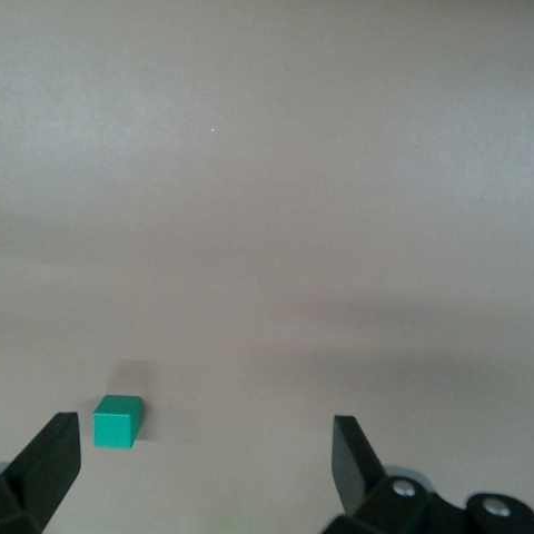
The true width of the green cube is 2.6 inches.
